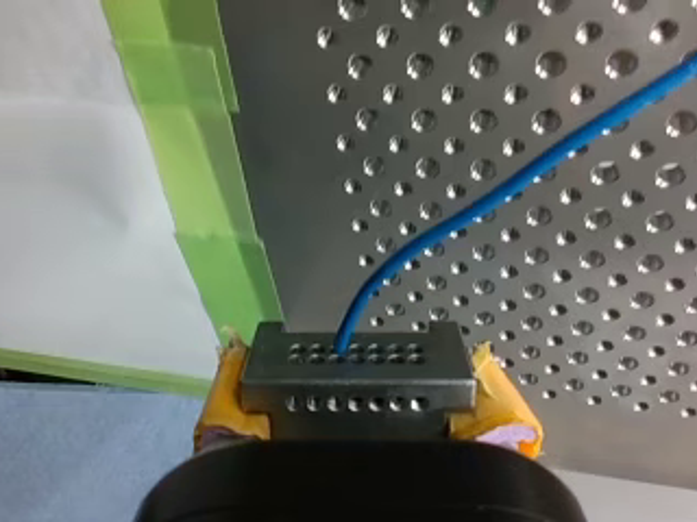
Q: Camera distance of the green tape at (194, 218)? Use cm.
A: 29.8 cm.
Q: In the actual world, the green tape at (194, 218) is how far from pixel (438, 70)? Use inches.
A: 5.3 in.
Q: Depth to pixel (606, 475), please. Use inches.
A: 14.0 in.
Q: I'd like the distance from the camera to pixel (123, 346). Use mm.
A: 400 mm.
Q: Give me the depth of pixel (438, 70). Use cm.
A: 21.6 cm.
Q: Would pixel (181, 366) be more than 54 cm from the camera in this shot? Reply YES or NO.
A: NO.
